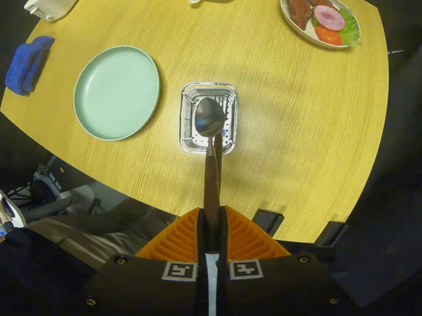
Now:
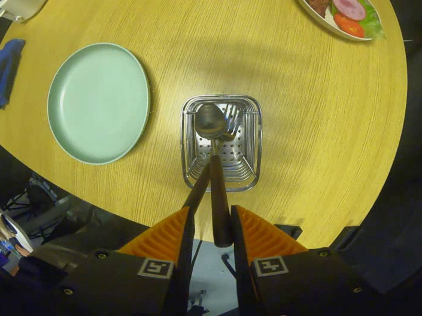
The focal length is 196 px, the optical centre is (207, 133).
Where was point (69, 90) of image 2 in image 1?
[94, 82]
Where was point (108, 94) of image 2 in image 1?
[126, 87]
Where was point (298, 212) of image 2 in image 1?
[280, 199]
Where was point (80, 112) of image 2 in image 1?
[101, 100]
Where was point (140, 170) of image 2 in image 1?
[146, 149]
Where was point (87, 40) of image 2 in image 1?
[112, 43]
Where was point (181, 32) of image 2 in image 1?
[187, 42]
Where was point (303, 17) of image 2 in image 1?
[287, 30]
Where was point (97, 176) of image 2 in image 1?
[107, 154]
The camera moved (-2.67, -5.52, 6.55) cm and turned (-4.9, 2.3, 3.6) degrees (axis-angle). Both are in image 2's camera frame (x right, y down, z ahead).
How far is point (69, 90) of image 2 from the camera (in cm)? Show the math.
In image 1: (94, 82)
Lens distortion: too large to triangulate
Depth by eye ≈ 28.0 cm
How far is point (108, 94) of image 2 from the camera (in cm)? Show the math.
In image 1: (126, 87)
Lens distortion: too large to triangulate
Depth by eye ≈ 28.0 cm
